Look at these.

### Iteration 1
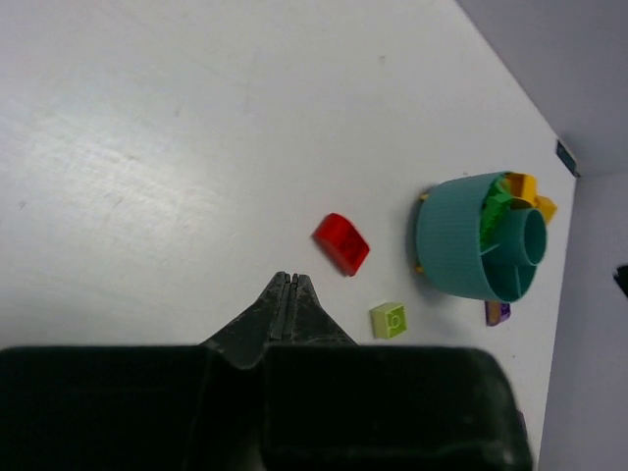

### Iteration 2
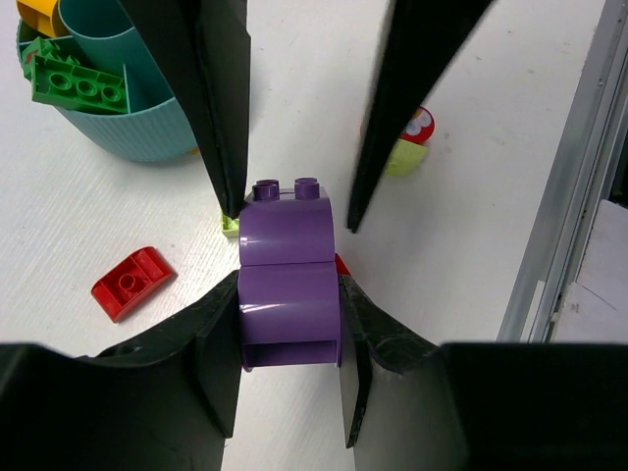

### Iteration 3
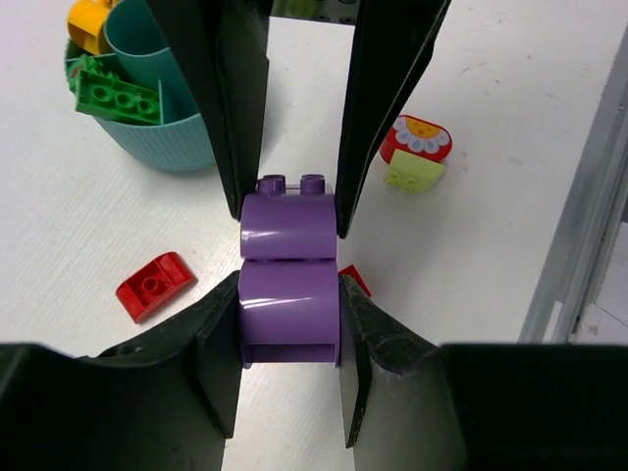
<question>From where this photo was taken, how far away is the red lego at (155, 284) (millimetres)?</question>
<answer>334</answer>
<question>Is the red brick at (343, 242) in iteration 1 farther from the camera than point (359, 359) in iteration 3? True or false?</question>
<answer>true</answer>
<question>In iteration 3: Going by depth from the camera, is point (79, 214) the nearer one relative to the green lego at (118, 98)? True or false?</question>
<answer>false</answer>
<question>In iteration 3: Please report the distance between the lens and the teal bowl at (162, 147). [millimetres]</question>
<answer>311</answer>
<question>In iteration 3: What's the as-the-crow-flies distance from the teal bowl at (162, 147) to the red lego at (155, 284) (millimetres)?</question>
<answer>117</answer>
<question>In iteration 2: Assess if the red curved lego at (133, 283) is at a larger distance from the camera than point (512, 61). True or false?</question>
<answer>false</answer>
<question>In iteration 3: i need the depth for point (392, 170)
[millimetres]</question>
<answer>354</answer>
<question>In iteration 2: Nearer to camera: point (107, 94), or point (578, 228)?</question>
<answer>point (107, 94)</answer>
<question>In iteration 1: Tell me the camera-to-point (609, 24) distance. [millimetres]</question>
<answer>512</answer>
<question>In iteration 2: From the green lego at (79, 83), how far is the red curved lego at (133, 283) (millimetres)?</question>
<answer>155</answer>
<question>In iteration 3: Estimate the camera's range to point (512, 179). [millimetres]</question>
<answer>377</answer>
